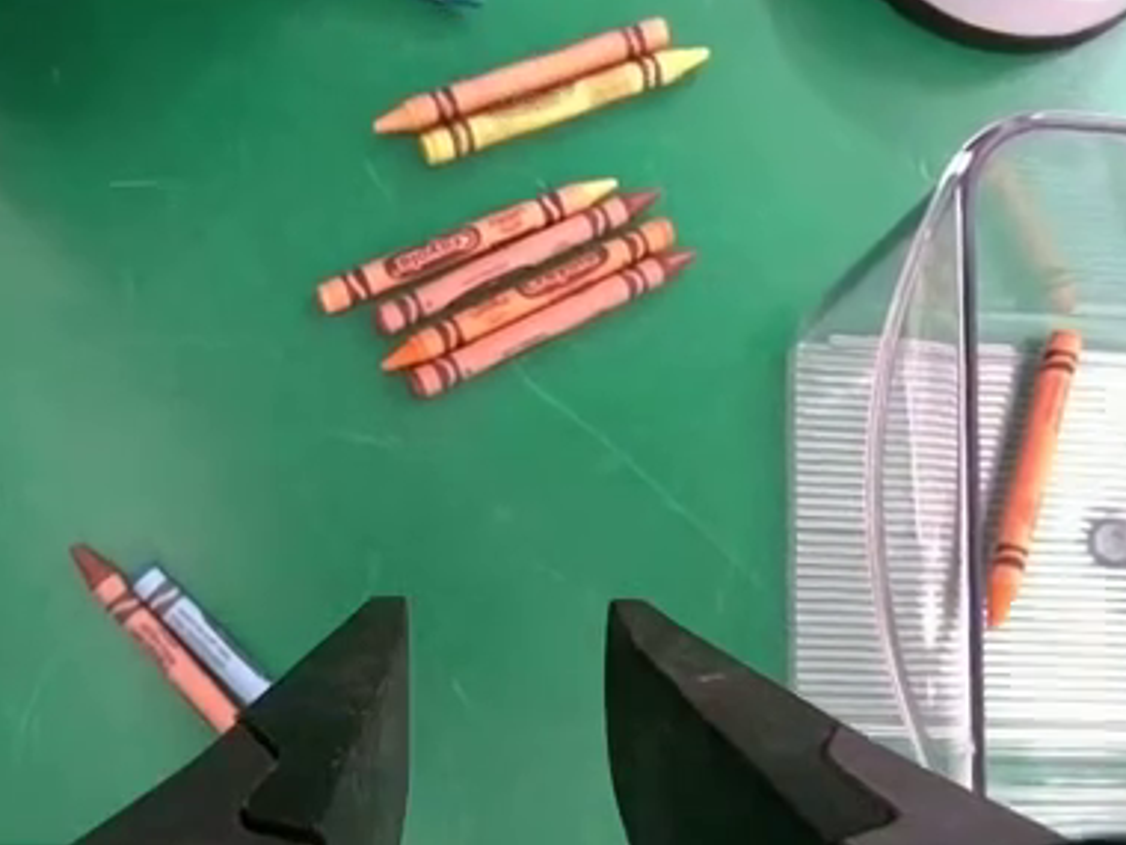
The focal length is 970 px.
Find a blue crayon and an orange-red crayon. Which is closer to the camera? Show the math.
Blue crayon: at (194, 630), depth ≈ 25.4 cm
Orange-red crayon: at (1056, 366), depth ≈ 28.5 cm
Comparison: 25.4 < 28.5
Closer: blue crayon
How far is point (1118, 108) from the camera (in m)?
0.302
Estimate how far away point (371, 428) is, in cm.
27.0
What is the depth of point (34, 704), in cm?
25.4
